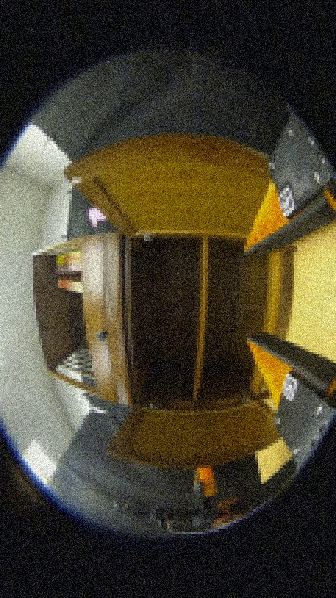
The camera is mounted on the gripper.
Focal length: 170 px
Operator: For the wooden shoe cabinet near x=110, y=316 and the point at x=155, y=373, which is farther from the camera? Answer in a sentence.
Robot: The point at x=155, y=373 is more distant.
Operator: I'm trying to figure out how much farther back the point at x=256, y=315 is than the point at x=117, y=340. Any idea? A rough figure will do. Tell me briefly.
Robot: Estimated 12 centimetres.
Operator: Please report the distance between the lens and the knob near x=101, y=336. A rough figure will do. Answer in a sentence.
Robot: It's roughly 44 centimetres from the lens.
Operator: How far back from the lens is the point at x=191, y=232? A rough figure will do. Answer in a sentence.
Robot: It's roughly 37 centimetres from the lens.
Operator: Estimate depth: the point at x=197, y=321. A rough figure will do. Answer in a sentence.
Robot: It's 53 centimetres away.
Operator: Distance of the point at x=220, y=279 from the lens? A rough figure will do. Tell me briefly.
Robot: Looks like 76 centimetres.
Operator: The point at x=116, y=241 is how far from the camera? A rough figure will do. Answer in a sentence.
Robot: The depth is 40 centimetres.
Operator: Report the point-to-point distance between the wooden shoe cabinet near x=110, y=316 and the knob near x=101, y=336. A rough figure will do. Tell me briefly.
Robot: 7 centimetres
